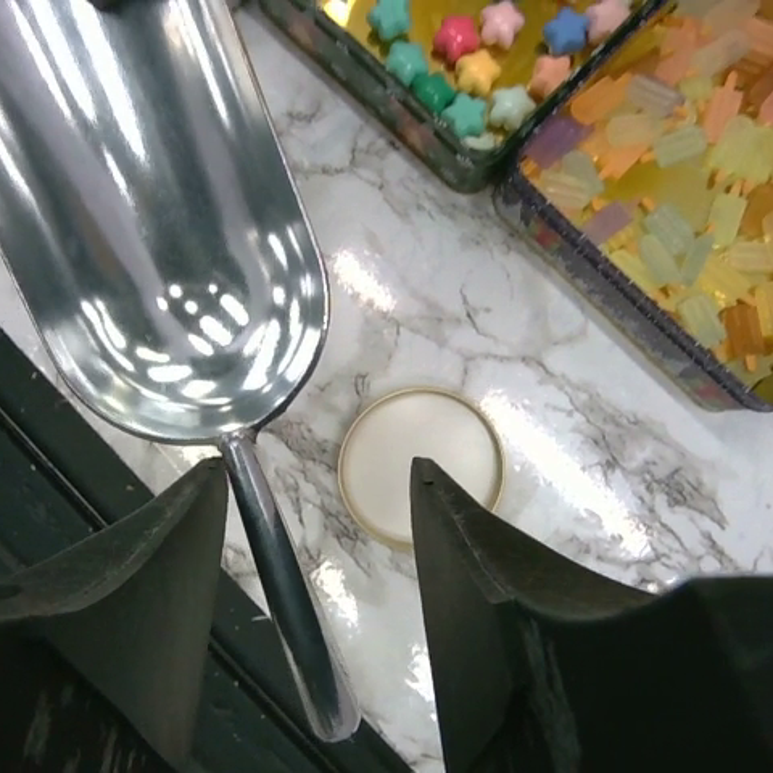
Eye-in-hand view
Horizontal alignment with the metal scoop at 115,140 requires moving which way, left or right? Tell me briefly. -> Left!
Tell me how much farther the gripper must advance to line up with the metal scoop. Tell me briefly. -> 0.04 meters.
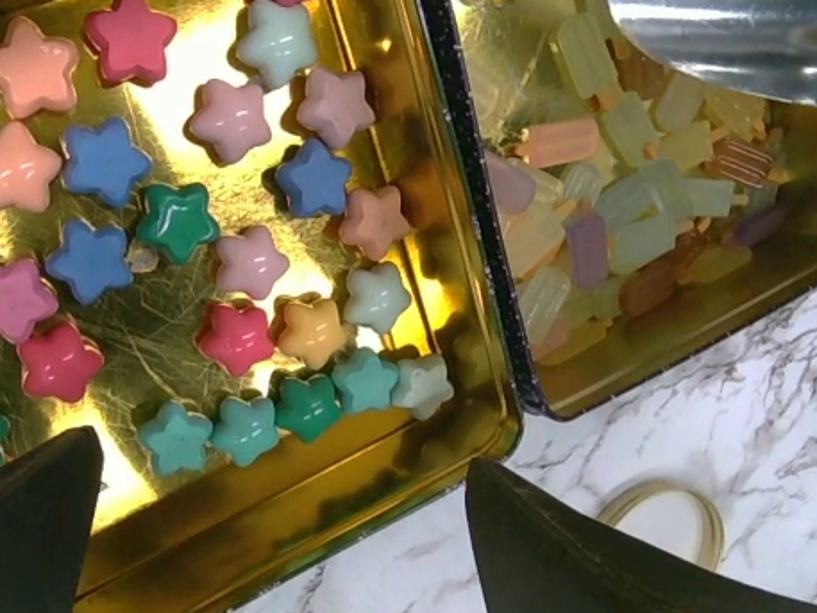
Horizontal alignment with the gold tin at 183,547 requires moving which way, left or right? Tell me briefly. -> Left!
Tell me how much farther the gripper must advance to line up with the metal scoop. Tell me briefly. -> 0.12 meters.
